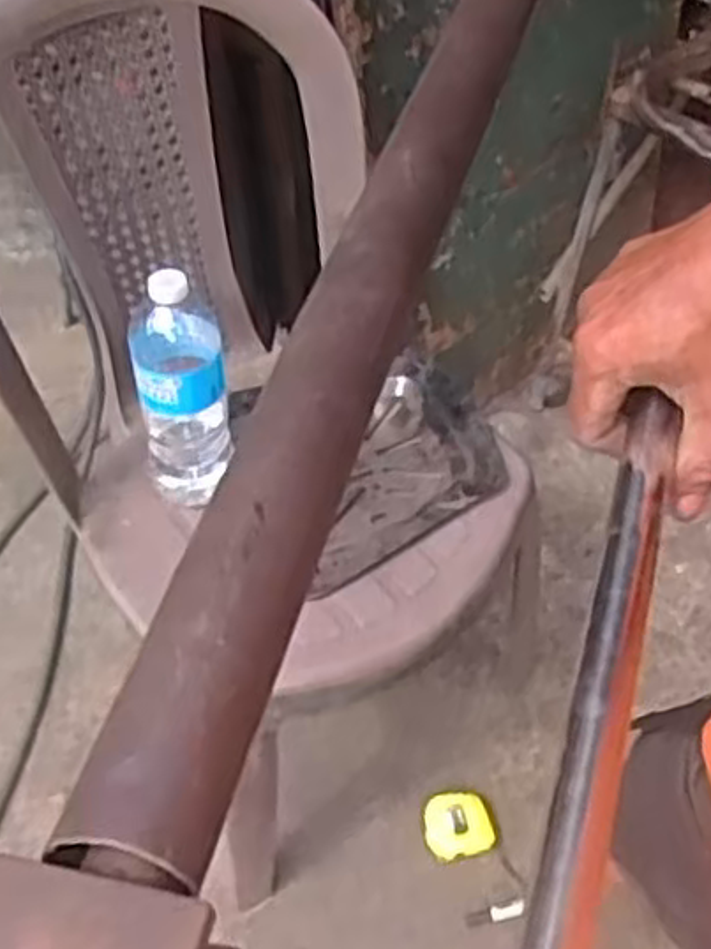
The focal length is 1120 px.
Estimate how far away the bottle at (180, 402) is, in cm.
100.2
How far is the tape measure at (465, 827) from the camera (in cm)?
126.3
